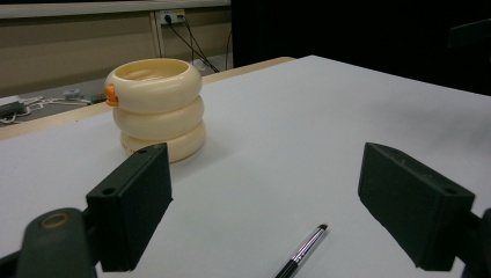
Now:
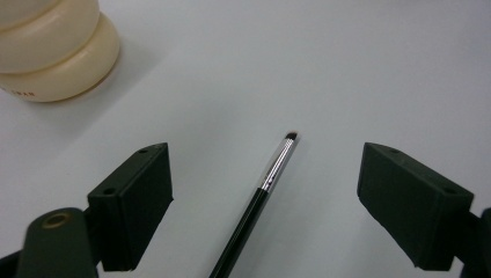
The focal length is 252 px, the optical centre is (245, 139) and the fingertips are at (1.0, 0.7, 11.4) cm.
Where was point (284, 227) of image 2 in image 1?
out of view
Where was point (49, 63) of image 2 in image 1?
[161, 137]
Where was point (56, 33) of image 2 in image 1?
[175, 122]
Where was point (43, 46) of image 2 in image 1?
[164, 127]
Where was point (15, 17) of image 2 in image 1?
[159, 109]
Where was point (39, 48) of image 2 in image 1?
[162, 128]
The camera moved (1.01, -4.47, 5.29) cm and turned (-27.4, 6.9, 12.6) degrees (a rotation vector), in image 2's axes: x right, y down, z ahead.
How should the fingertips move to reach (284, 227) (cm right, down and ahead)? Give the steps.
In image 1: out of view, so can't triangulate
Depth ~ 15.3 cm
Right of the camera = (x - centre x) * depth / focal length = (284 - 245) * 15.3 / 252 = 2.4 cm
Down from the camera = (y - centre y) * depth / focal length = (227 - 139) * 15.3 / 252 = 5.3 cm
From the fingertips = (right, down, depth) - fingertips = (2.4, 5.3, 15.3) - (1.0, 0.7, 11.4) = (1.4, 4.6, 3.9) cm
If I closed now, would that point be between the fingertips? no
